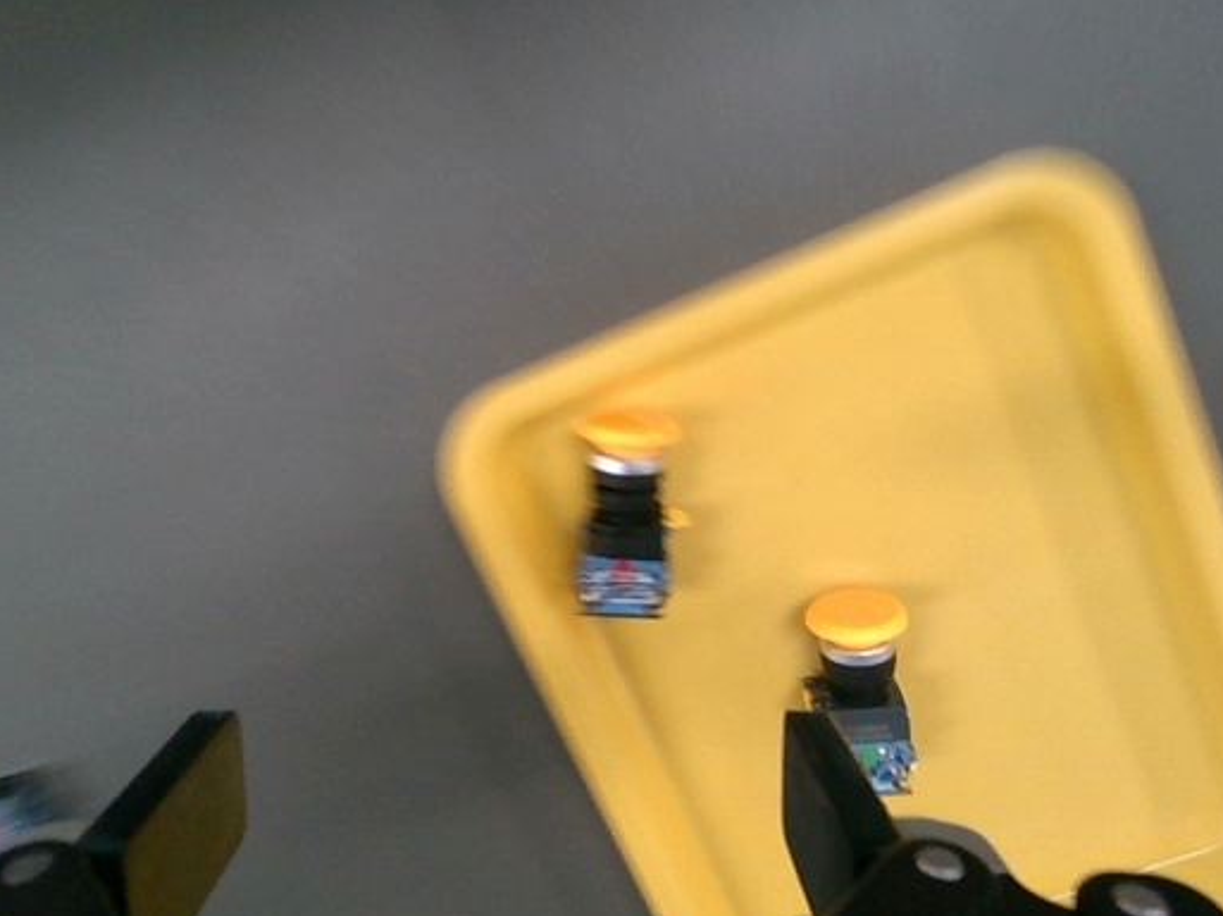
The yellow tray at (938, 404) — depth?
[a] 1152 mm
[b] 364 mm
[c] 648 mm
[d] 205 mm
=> [b]
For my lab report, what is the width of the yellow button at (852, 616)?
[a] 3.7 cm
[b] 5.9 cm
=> [a]
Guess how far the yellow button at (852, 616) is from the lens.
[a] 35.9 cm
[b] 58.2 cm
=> [a]
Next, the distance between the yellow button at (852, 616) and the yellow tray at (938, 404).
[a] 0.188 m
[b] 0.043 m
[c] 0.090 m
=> [c]
